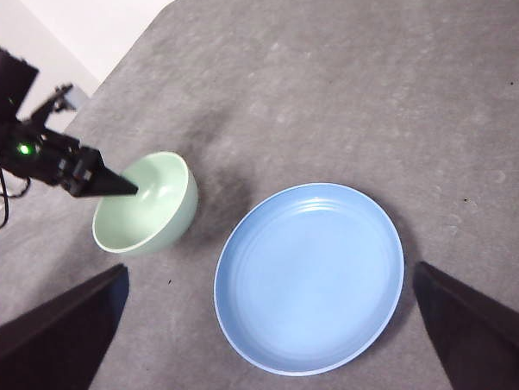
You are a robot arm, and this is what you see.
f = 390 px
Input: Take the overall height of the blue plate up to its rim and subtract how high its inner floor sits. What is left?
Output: 2.1 cm
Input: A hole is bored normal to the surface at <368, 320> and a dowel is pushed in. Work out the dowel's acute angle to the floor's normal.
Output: 26°
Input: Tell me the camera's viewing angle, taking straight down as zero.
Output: 43°
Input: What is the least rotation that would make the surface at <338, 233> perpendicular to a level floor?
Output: 85°
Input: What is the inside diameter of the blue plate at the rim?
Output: 19.0 cm
